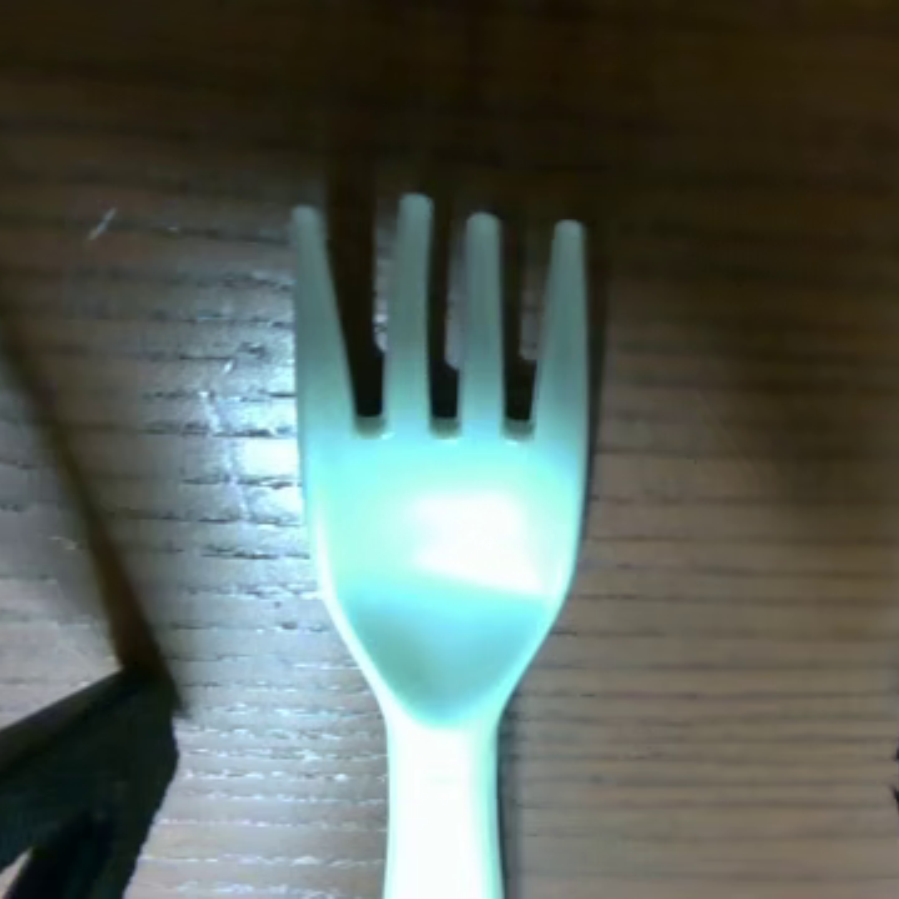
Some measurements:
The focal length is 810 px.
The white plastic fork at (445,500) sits 3.8 centimetres from the gripper's fingertips.
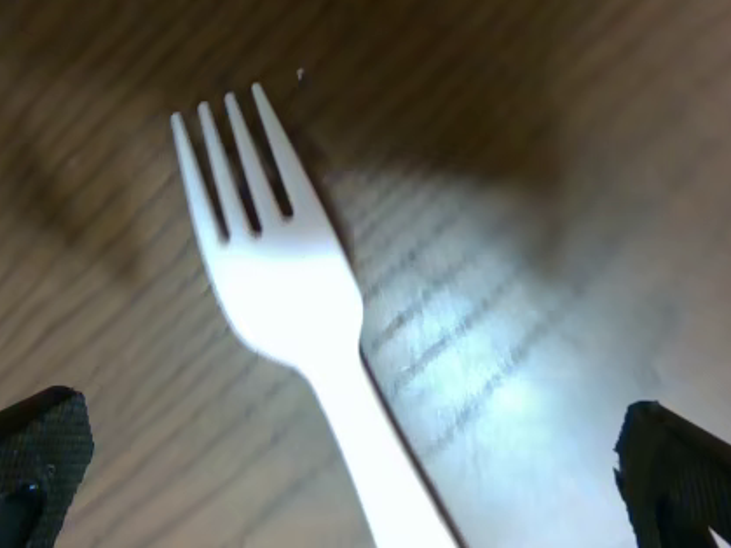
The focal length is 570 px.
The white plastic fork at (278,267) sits 3.3 centimetres from the gripper's fingertips.
